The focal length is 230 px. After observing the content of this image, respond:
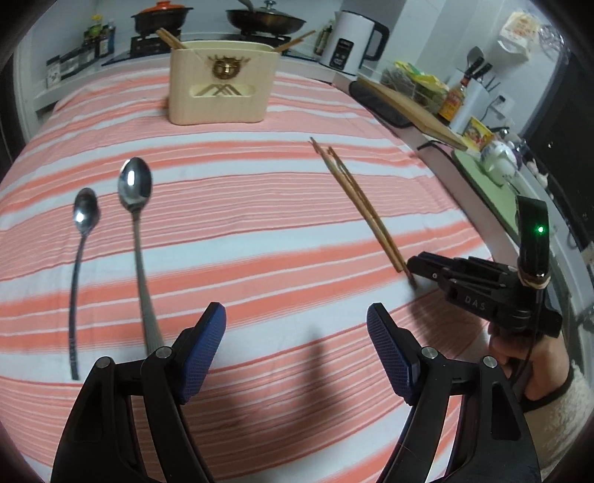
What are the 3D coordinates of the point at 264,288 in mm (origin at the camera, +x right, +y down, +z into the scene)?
(-23, 34, 176)

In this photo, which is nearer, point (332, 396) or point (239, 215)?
point (332, 396)

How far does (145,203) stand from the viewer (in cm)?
19.0

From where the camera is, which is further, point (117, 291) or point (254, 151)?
point (254, 151)

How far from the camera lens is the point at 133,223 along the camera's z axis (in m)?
0.174

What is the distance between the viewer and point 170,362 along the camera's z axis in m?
0.066

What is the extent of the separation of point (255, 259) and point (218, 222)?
50mm

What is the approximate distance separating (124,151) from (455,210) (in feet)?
1.706

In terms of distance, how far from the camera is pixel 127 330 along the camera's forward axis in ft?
0.409

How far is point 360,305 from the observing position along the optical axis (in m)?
0.189

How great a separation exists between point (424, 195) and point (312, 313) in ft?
0.977

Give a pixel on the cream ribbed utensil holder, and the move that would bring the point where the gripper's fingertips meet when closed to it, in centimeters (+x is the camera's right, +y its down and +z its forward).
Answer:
[219,93], offset (-10.7, -25.2, 13.3)

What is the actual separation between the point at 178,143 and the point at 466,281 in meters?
0.356

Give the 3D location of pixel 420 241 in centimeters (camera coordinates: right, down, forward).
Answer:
(16.2, -0.5, 26.4)

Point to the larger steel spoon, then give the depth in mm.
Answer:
(137, 230), 172 mm

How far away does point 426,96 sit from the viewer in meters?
0.619

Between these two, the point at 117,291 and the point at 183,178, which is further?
the point at 183,178

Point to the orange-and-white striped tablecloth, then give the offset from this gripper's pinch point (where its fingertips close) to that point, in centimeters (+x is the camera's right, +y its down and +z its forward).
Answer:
(260,208), offset (-3.3, -7.1, 9.2)

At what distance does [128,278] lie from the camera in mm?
147

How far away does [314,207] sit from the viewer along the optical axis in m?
0.246

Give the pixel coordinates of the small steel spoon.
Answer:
[80,253]
